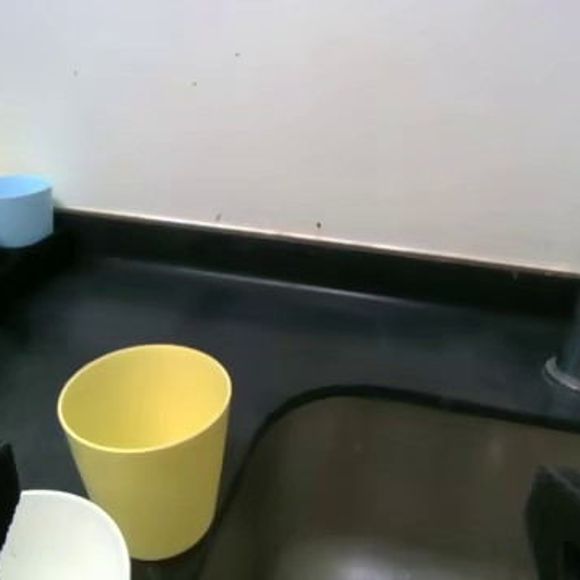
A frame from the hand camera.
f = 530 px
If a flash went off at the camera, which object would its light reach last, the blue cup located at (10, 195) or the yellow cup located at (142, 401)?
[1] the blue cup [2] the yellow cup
[1] the blue cup
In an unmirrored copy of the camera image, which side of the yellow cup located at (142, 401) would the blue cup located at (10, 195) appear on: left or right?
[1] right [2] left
[2] left
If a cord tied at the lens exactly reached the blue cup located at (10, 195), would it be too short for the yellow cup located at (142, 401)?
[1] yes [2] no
[2] no
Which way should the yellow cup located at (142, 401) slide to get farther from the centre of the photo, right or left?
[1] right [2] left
[2] left
